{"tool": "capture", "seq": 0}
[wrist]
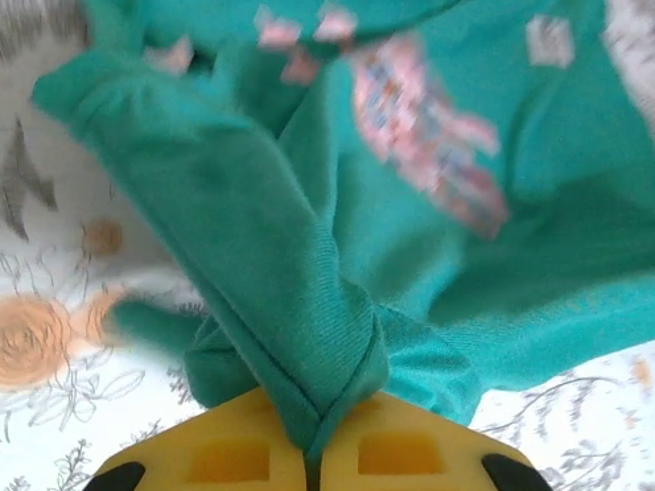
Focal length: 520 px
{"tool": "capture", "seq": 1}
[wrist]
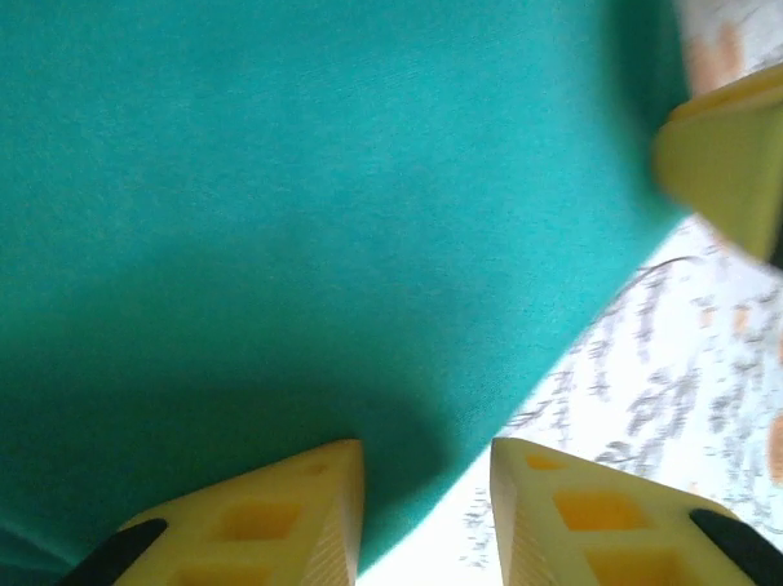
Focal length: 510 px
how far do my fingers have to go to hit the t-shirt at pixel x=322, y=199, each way 0.018 metres left, 0.047 metres up and 0.012 metres forward
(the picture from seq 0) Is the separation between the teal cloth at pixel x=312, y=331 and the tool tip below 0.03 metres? yes
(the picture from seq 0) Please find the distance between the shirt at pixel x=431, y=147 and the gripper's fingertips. 0.282 metres
